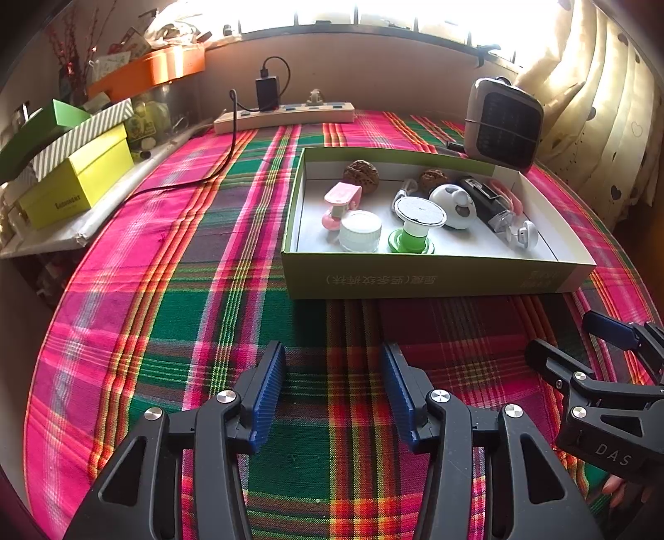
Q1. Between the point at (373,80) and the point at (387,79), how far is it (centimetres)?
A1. approx. 3.4 cm

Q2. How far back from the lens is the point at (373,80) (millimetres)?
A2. approx. 452 mm

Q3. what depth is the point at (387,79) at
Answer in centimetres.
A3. approx. 44.7 cm

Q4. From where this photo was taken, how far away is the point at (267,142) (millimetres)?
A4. approx. 320 mm

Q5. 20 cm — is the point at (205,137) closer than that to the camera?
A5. no

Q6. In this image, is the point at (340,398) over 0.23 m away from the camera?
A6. no

